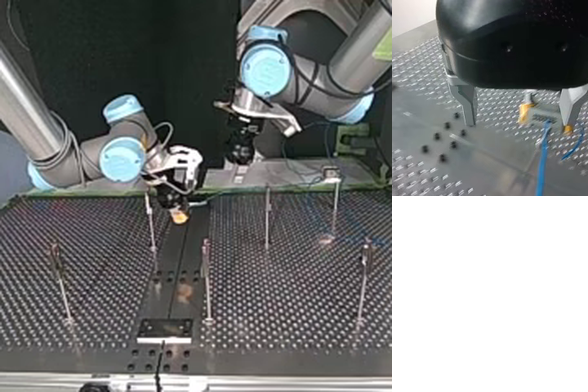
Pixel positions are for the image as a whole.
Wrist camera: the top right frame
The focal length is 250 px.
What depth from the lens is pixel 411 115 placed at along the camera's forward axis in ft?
1.381

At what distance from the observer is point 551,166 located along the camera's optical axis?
399 millimetres

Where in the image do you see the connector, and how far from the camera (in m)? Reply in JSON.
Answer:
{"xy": [539, 118], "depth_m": 0.293}

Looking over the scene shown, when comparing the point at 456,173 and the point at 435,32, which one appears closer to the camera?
the point at 456,173

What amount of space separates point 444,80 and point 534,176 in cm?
26.7

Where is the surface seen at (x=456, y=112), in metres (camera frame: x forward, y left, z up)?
(0.452, 0.061, -0.026)

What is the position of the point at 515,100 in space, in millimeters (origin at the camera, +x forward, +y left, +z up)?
(519, -52, -6)

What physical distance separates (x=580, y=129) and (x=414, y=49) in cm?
40.8

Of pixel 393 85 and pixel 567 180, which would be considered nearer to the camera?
pixel 567 180

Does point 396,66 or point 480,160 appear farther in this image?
point 396,66

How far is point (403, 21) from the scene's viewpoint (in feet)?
6.052

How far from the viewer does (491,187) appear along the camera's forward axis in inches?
13.61

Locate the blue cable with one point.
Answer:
(542,163)

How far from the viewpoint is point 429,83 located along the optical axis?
50.3cm

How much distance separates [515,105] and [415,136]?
210 millimetres

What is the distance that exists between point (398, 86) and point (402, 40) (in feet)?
0.601

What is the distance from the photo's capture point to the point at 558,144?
44.6 cm

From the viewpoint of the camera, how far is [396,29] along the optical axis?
75.39 inches

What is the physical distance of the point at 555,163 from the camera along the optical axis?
408 millimetres
